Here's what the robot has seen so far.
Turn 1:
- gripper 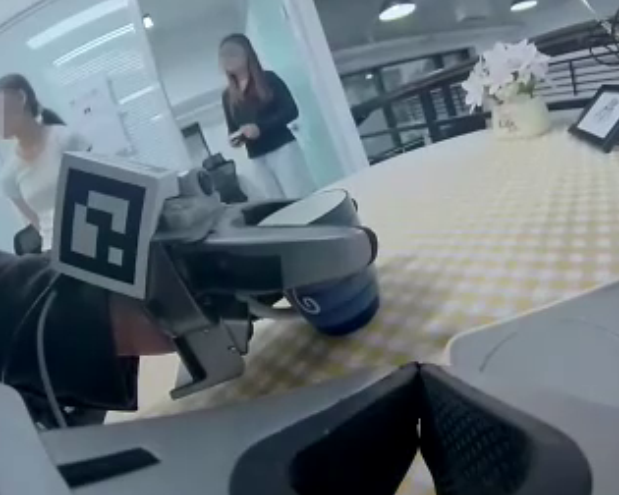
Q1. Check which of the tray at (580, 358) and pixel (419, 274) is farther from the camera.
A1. pixel (419, 274)

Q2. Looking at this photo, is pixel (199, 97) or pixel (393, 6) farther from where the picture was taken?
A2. pixel (199, 97)

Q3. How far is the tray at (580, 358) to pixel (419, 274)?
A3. 0.153 metres

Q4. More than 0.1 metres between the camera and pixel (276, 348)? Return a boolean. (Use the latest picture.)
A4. true

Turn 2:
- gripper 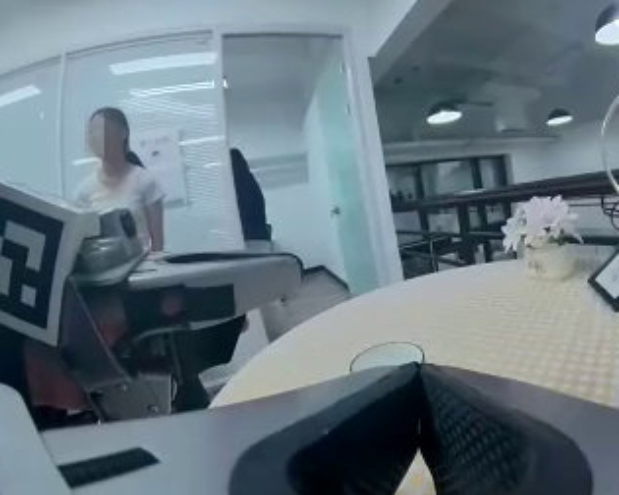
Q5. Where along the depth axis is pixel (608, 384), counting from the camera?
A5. 0.201 metres

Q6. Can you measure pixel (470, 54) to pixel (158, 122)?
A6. 3.655 metres

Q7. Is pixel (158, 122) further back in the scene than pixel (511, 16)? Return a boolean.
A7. false

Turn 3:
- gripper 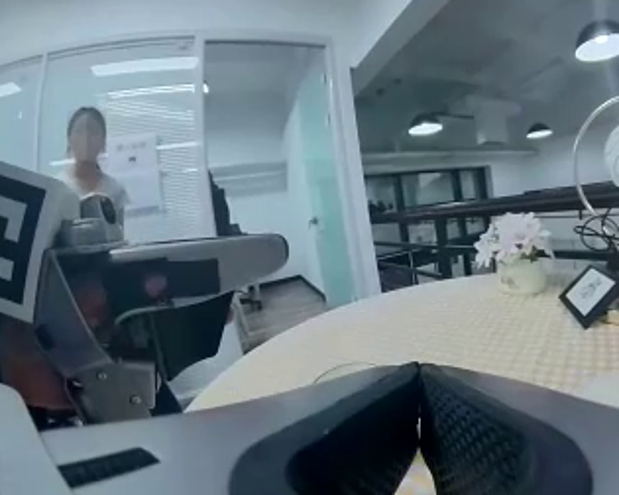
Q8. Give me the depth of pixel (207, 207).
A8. 1.941 metres

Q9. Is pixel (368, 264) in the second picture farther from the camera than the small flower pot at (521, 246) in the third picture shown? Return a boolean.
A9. true

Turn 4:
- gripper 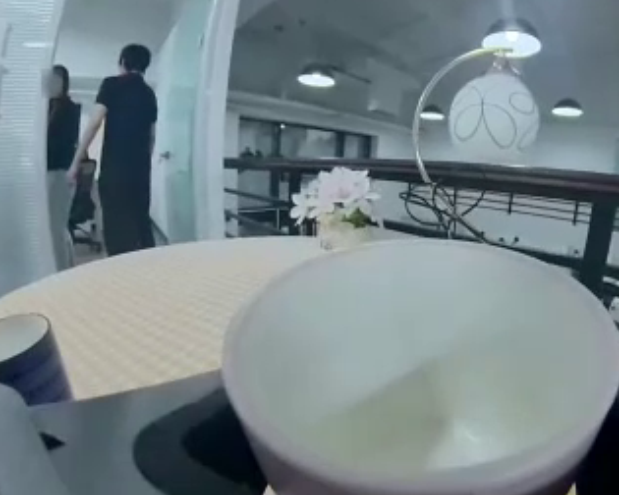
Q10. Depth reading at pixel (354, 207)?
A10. 0.541 metres

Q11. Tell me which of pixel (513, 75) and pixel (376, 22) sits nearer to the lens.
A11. pixel (513, 75)

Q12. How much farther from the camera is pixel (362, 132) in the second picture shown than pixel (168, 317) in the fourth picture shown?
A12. 1.547 metres

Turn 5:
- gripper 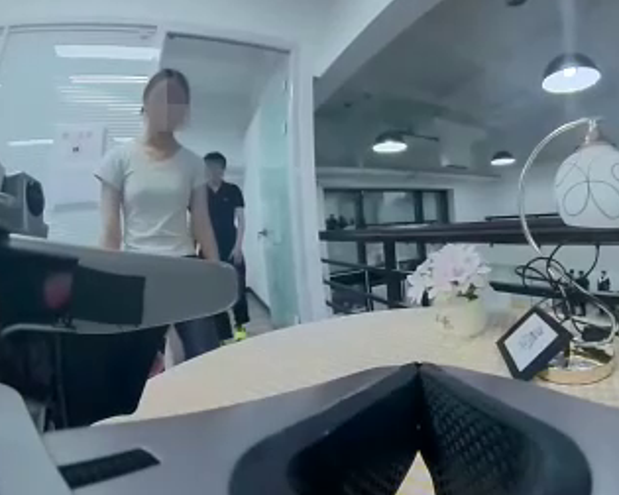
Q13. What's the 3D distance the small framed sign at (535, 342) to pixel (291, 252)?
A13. 1.824 metres

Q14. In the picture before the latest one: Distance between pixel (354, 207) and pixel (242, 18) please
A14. 2.325 metres

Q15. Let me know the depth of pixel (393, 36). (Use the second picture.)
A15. 1.647 metres

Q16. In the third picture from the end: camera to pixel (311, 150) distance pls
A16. 2.630 metres

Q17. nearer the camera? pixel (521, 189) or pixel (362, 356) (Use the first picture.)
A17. pixel (362, 356)

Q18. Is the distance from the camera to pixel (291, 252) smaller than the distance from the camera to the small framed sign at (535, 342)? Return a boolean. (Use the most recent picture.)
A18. false

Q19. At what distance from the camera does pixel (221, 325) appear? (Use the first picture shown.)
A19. 0.187 metres

